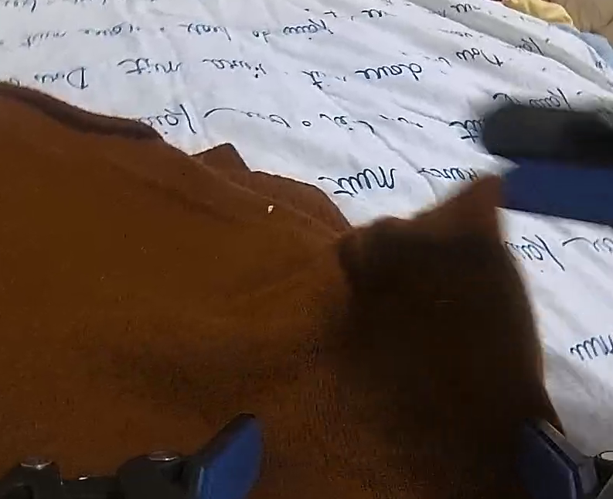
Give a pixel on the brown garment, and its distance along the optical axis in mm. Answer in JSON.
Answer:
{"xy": [111, 329], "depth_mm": 154}

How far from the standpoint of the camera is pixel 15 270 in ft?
0.564

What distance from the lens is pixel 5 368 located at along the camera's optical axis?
147mm

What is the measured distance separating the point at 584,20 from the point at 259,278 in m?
0.828

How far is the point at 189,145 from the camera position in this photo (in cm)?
30.4

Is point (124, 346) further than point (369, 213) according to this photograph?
No

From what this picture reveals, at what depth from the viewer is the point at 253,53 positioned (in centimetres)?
40.0

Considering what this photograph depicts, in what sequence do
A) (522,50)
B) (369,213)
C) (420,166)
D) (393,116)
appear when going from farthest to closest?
(522,50) > (393,116) > (420,166) > (369,213)

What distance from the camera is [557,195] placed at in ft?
0.433

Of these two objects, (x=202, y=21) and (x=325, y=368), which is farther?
(x=202, y=21)

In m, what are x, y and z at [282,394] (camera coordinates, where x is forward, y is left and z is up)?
(0.156, 0.007, -0.040)

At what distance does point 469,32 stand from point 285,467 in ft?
1.668

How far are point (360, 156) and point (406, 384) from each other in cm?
18.8

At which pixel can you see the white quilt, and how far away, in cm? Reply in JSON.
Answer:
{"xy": [321, 29], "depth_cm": 45.3}

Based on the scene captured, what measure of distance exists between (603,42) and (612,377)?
0.581 meters

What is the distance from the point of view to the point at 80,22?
391mm

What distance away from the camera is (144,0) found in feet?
1.410

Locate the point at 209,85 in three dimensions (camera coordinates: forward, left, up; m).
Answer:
(0.354, 0.063, 0.103)

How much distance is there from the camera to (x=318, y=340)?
0.558 feet
